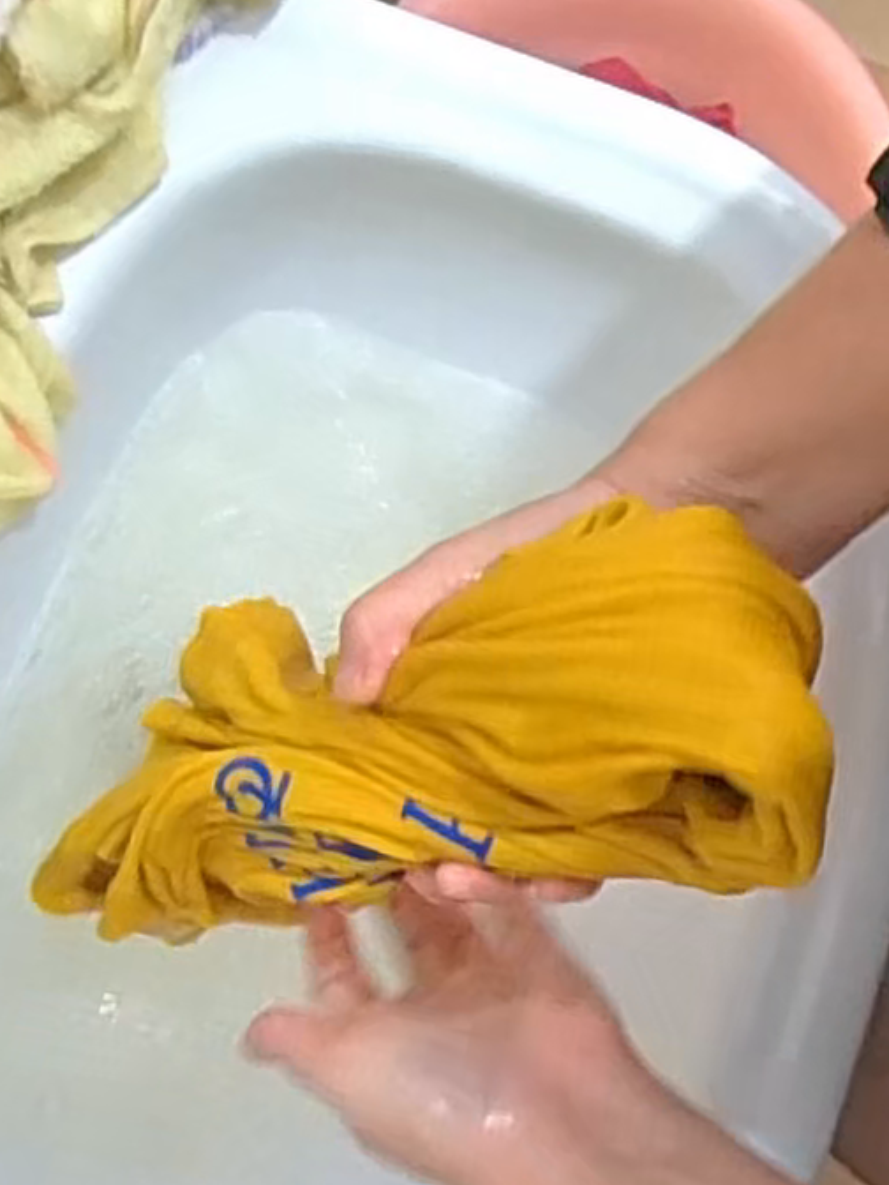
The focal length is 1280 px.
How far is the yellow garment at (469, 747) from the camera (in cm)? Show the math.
Edge pixels: (30, 883), (828, 812)
Physical span ≈ 20.6 cm
Span in pixels = sqrt((828 - 30)^2 + (883 - 812)^2) = 801 px
Distance = focal length * physical span / span in pixels = 1280 * 20.6 / 801 = 32.9 cm
